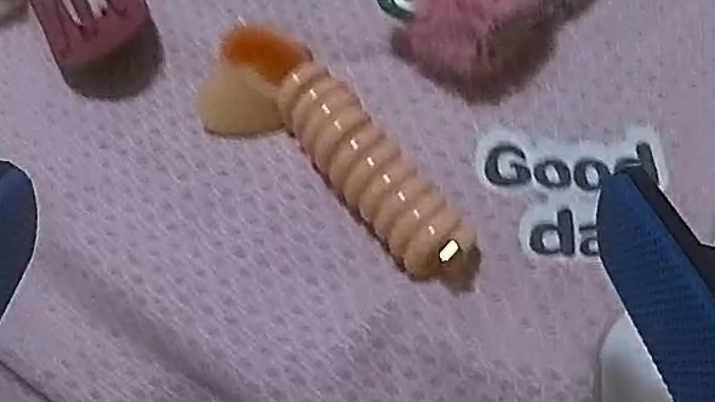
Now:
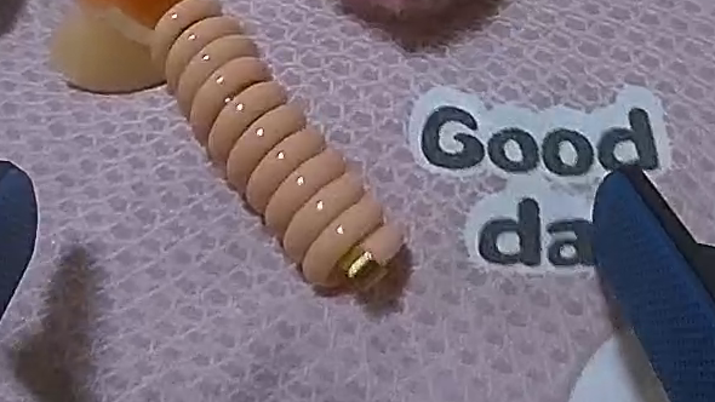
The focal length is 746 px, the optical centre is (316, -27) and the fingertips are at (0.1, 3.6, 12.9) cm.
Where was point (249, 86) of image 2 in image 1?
[358, 129]
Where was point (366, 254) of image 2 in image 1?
[454, 246]
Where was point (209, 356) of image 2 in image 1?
[334, 327]
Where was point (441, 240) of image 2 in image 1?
[502, 238]
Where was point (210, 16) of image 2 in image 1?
[323, 77]
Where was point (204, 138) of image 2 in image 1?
[324, 168]
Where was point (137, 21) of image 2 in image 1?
[267, 81]
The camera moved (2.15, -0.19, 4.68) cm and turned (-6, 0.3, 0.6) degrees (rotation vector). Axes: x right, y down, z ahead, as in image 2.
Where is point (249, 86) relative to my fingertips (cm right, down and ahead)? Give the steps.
Match in image 1: (358, 129)
Lens distortion: small
With the camera's turn undone = (358, 129) rotated by (6, -0.3, -0.6) degrees = (355, 48)
Shift in x = 355 - 249 = 106 px
Pixels from centre = 355 - 316 = 39 px
Depth = (focal length × move right - pixels from centre × move ahead) / shift = (746 × 2.15 - 39 × 4.68) / 106 = (1603.9 - 182.52) / 106 = 1421.38 / 106 = 13.4 cm
Right of the camera = (x - centre x) × depth / focal length = (249 - 316) × 13.4 / 746 = -1.2 cm
Down from the camera = (y - centre y) × depth / focal length = (86 - (-27)) × 13.4 / 746 = 2.0 cm
Offset = (right, down, depth) - fingertips = (-1.2, 2.0, 13.4) - (0.1, 3.6, 12.9) = (-1.3, -1.6, 0.5) cm
Between the fingers? maybe
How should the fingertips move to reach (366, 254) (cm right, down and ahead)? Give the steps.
Match in image 1: (454, 246)
Lens distortion: significant, but it mostly cancels in the depth
With the camera's turn undone = (454, 246) rotated by (6, -0.3, -0.6) degrees = (448, 159)
Shift in y = 159 - 254 = -95 px
Pixels from centre = 159 - (-27) = 186 px
Depth = (focal length × move down - pixels from centre × move ahead) / shift = (746 × (-0.19) - 186 × 4.68) / (-95) = (-141.74 - 870.48) / (-95) = -1012.22 / (-95) = 10.7 cm
Right of the camera ≈ 0.8 cm
Down from the camera ≈ 4.2 cm
Offset = (right, down, depth) - fingertips = (0.8, 4.2, 10.7) - (0.1, 3.6, 12.9) = (0.7, 0.6, -2.2) cm
Between the fingers? yes
